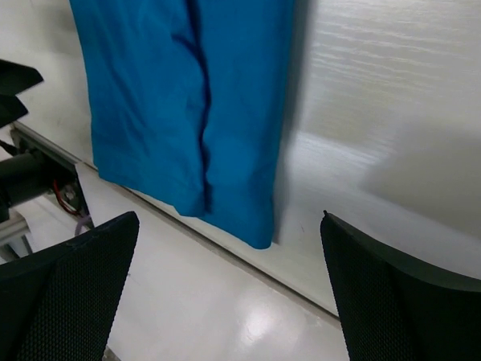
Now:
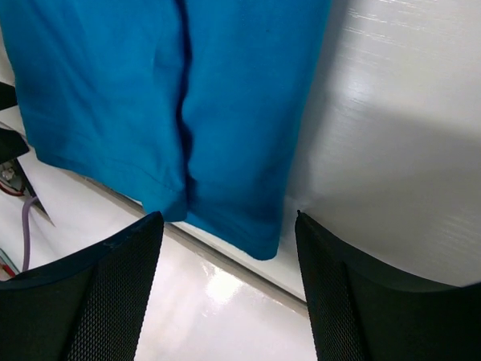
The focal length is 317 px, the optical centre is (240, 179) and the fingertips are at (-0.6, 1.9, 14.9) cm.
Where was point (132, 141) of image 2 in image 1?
[170, 160]
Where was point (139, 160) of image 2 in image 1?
[174, 174]
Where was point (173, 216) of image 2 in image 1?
[195, 212]
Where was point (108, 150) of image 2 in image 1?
[153, 168]
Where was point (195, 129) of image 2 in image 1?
[211, 149]
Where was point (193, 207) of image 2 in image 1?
[209, 207]
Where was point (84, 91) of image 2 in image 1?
[138, 126]
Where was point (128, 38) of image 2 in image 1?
[171, 89]
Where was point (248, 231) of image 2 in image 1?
[246, 224]
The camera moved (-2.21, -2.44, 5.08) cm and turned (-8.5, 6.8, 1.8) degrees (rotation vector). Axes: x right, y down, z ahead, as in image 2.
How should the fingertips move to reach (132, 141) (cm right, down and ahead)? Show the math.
Same point in image 1: (170, 160)
Lens distortion: small
With the camera's turn undone = (170, 160) rotated by (8.5, -6.8, -1.8) degrees = (126, 113)
Shift in y = 113 − 141 = -28 px
Pixels from centre = 113 − 179 = -66 px
Depth = (focal length × move down − pixels from centre × move ahead) / shift = (317 × (-2.44) − (-66) × 5.08) / (-28) = (-773.48 − (-335.28)) / (-28) = -438.2 / (-28) = 15.7 cm
Right of the camera = (x − centre x) × depth / focal length = (132 − 240) × 15.7 / 317 = -5.3 cm
Down from the camera = (y − centre y) × depth / focal length = (141 − 179) × 15.7 / 317 = -1.9 cm
Offset = (right, down, depth) − fingertips = (-5.3, -1.9, 15.7) − (-0.6, 1.9, 14.9) = (-4.7, -3.8, 0.8) cm
If I closed now, would that point be between the fingertips? no
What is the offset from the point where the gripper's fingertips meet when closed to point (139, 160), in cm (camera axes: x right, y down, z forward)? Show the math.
Same point in image 1: (174, 174)
Lens distortion: small
With the camera's turn undone = (174, 174) rotated by (8.5, -6.8, -1.8) degrees = (131, 128)
Shift in y = 128 − 160 = -32 px
Pixels from centre = 128 − 179 = -51 px
Depth = (focal length × move down − pixels from centre × move ahead) / shift = (317 × (-2.44) − (-51) × 5.08) / (-32) = (-773.48 − (-259.08)) / (-32) = -514.4 / (-32) = 16.1 cm
Right of the camera = (x − centre x) × depth / focal length = (139 − 240) × 16.1 / 317 = -5.1 cm
Down from the camera = (y − centre y) × depth / focal length = (160 − 179) × 16.1 / 317 = -1.0 cm
Offset = (right, down, depth) − fingertips = (-5.1, -1.0, 16.1) − (-0.6, 1.9, 14.9) = (-4.5, -2.9, 1.2) cm
If I closed now, would that point be between the fingertips? no
